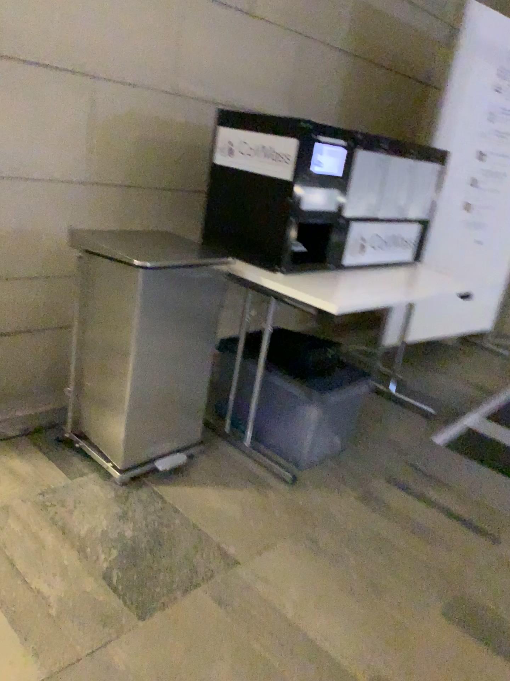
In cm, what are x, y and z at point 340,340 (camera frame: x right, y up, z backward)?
(57, -5, -375)

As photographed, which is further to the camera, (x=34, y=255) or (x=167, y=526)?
(x=34, y=255)

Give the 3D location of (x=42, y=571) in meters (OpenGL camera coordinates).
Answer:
(-0.55, -0.62, -1.47)

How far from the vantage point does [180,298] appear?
5.76ft

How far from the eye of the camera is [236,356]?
7.71 feet

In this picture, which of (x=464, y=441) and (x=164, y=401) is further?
(x=464, y=441)

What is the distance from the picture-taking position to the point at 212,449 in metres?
2.22

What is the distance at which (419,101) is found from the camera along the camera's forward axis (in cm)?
362

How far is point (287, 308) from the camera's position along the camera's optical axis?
3.48 metres

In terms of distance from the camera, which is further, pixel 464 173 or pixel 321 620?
pixel 464 173

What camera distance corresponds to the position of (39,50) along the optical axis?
76.6 inches

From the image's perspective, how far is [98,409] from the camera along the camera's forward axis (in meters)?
1.96

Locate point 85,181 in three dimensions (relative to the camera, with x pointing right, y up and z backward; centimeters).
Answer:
(-67, 60, -222)

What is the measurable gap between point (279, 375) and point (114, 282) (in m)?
0.78

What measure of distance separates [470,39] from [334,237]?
5.96ft

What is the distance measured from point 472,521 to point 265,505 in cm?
76

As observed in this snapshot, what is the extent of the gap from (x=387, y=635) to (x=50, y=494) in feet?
3.52

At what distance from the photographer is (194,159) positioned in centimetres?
257

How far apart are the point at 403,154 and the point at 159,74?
1.04 metres

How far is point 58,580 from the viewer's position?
4.77 feet

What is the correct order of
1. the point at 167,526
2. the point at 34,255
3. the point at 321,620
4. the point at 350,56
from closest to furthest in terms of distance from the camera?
1. the point at 321,620
2. the point at 167,526
3. the point at 34,255
4. the point at 350,56

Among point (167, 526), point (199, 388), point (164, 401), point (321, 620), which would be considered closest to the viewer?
point (321, 620)

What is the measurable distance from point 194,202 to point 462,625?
1.99 metres
